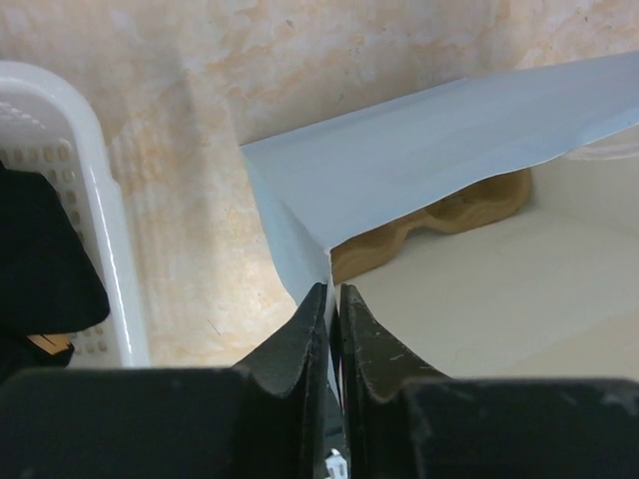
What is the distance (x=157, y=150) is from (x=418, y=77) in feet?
0.737

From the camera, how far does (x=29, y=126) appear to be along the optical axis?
0.962ft

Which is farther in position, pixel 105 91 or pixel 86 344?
pixel 86 344

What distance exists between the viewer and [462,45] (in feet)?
1.210

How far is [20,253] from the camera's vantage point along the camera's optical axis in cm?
27.3

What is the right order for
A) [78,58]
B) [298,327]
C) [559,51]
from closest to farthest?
[298,327]
[78,58]
[559,51]

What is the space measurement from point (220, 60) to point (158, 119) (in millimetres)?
65

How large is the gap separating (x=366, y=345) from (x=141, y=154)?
29.9 centimetres

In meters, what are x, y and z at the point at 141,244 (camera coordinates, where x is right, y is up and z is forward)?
(-0.144, -0.004, 0.354)

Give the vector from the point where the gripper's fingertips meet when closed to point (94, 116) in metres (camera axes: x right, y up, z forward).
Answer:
(-0.124, 0.084, 0.080)

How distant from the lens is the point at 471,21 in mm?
364

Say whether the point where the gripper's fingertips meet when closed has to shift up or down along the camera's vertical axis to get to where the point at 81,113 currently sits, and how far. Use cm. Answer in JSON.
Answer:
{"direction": "up", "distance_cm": 8.5}

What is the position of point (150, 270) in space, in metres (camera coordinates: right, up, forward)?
(-0.140, -0.026, 0.361)

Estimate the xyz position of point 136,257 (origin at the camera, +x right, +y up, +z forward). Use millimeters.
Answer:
(-149, -15, 356)

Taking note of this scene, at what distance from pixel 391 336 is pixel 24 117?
281 mm

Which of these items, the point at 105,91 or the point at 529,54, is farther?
the point at 529,54

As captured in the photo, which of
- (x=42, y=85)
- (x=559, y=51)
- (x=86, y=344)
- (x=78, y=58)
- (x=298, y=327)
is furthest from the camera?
(x=559, y=51)

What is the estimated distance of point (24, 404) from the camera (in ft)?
0.108

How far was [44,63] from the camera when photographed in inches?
12.01

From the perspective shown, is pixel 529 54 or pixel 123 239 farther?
pixel 529 54

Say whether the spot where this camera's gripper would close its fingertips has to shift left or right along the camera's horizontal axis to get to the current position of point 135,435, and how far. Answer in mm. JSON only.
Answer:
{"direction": "left", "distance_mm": 18}

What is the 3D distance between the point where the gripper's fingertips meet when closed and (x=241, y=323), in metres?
0.262

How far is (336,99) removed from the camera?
1.173ft

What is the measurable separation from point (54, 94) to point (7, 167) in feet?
0.411

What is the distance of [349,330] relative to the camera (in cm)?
10.2

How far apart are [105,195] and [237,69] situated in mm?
152

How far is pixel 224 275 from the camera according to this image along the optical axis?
0.377 m
